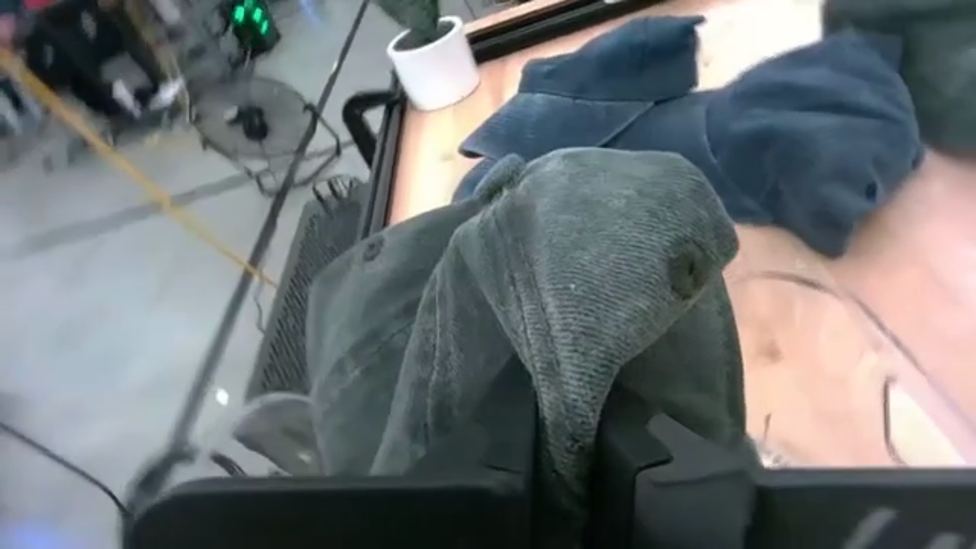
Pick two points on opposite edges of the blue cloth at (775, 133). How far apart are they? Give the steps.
Real span: about 28.4 cm
Opposite edges: (516, 95), (922, 155)
Span in pixels = sqrt((922 - 516)^2 + (155 - 95)^2) = 410 px
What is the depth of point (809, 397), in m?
0.247
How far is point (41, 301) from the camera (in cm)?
248.0
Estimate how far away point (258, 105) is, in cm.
239.9
